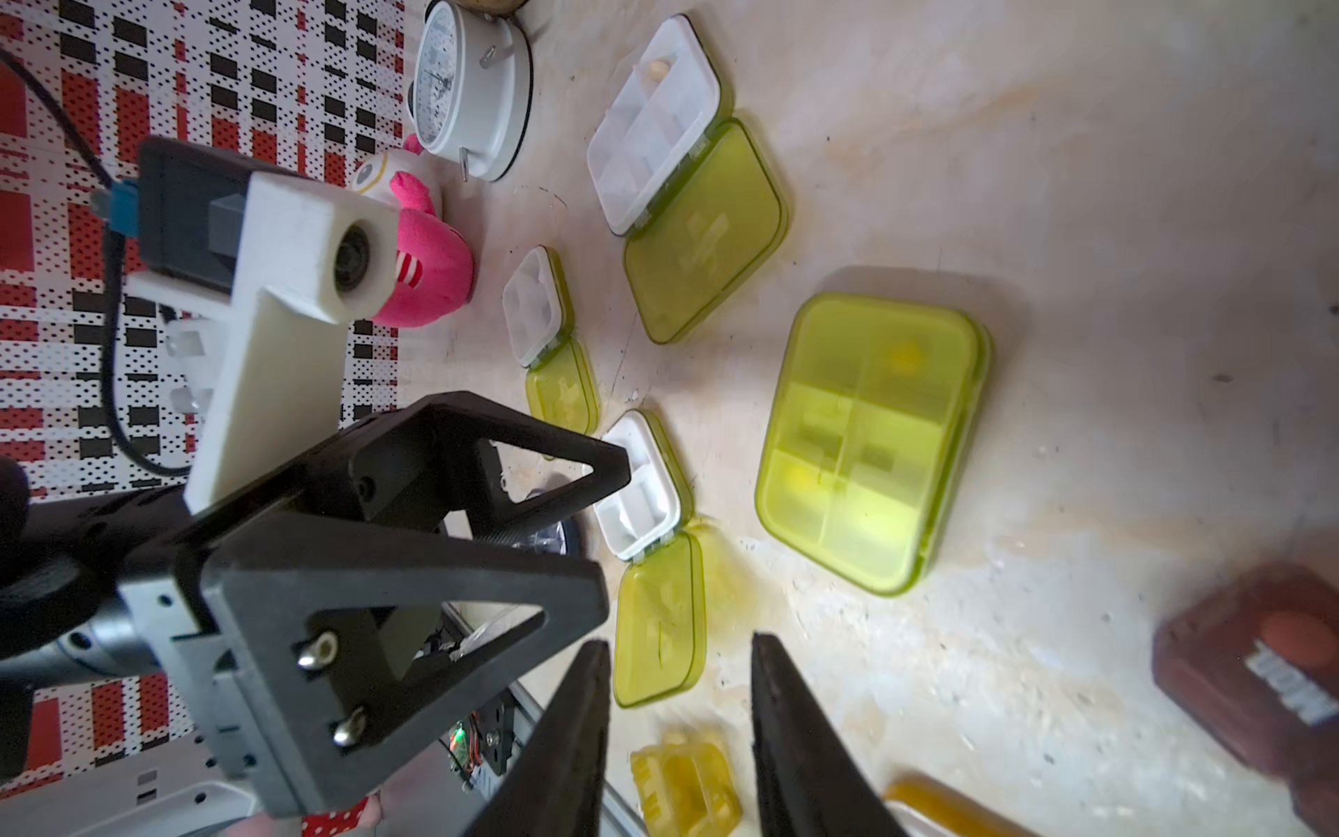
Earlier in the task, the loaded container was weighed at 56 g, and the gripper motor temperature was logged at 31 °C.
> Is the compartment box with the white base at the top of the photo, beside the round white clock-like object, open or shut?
The box is open.
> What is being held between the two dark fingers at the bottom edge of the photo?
Nothing; they are empty.
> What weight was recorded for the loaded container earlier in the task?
56 g
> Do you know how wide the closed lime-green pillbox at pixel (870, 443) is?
0.070 m
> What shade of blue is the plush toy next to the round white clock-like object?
It is not blue; it is pink and white.
